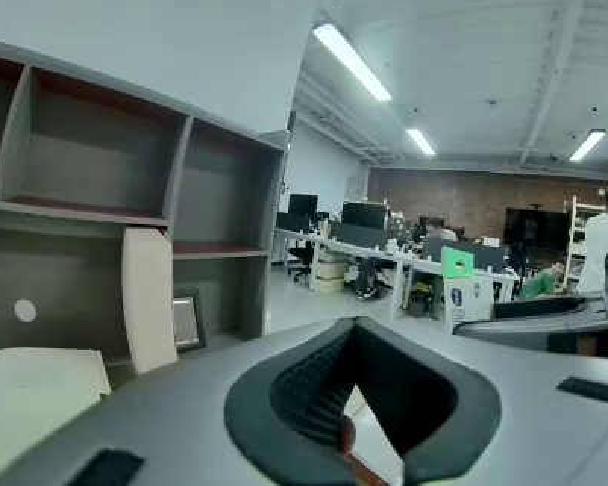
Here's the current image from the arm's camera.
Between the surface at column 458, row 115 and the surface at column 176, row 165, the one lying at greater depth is the surface at column 458, row 115.
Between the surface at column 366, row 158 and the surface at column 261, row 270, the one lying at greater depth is the surface at column 366, row 158.
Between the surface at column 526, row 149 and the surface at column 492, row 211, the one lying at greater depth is the surface at column 492, row 211.
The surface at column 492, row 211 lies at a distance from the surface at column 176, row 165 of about 5.0 metres.
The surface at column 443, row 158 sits 4.0 metres from the camera.
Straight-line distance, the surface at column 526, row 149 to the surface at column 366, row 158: 3.2 metres.
